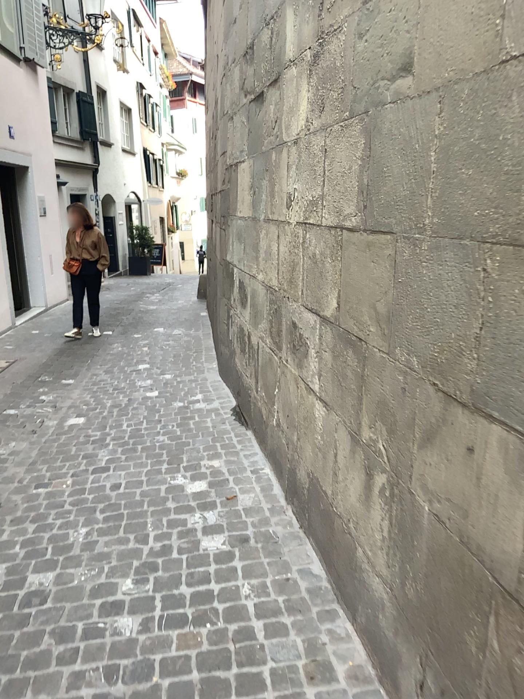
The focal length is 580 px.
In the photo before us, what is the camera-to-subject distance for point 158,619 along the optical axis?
6.97ft

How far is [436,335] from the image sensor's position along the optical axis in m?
1.43

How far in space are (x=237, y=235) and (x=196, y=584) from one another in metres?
2.40

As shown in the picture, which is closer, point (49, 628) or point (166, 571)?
point (49, 628)

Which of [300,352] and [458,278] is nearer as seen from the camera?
[458,278]

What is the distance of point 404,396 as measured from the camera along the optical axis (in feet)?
5.28

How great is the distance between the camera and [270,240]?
310cm

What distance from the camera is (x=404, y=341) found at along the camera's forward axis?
5.28 feet

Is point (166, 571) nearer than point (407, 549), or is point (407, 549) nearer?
point (407, 549)

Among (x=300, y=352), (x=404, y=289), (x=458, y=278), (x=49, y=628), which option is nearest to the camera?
(x=458, y=278)

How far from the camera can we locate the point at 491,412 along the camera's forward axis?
47.3 inches

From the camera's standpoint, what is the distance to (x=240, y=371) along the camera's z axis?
161 inches

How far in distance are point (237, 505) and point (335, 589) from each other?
0.82 m

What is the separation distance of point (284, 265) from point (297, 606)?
5.03 ft

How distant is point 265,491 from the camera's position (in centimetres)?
303

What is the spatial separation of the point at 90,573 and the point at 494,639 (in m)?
1.71

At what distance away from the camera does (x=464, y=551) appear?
132 centimetres

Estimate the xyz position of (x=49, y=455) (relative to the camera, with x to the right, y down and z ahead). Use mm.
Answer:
(-1303, 702, 3592)

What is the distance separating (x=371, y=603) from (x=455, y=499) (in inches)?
28.3

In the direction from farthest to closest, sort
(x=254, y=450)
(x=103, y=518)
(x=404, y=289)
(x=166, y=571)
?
1. (x=254, y=450)
2. (x=103, y=518)
3. (x=166, y=571)
4. (x=404, y=289)

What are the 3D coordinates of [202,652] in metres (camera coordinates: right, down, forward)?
(-0.20, 1.05, 1.97)

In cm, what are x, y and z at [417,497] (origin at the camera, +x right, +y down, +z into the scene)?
(41, 41, 154)

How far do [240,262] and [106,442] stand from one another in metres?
1.47
